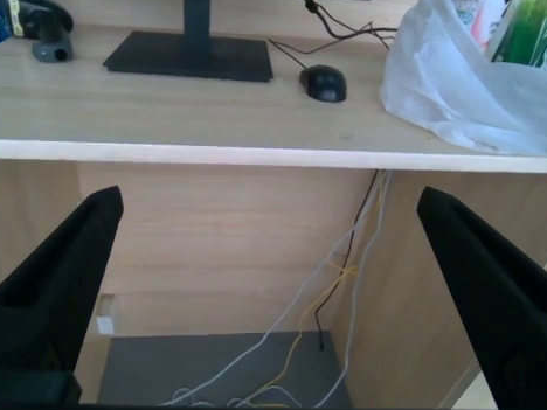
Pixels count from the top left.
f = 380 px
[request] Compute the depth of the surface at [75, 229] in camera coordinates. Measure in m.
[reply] 0.099
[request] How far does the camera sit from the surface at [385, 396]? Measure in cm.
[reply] 96.8
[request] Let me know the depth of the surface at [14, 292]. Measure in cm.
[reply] 7.7
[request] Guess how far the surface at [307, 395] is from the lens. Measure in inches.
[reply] 44.8
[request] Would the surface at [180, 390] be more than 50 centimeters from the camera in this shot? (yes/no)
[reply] yes
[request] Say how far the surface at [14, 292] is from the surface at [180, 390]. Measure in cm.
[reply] 117.5
